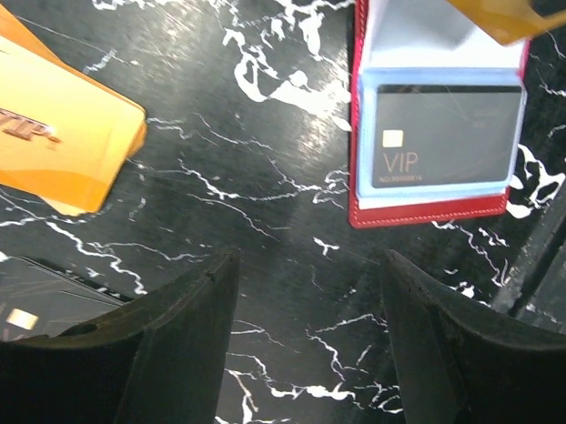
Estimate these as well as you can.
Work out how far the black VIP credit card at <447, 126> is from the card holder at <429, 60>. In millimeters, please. 35 mm.
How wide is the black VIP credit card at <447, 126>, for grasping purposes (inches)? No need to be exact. 2 in.
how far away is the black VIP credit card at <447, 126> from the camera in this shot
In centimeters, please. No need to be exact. 21 cm.
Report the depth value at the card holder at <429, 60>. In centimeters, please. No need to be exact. 20 cm.
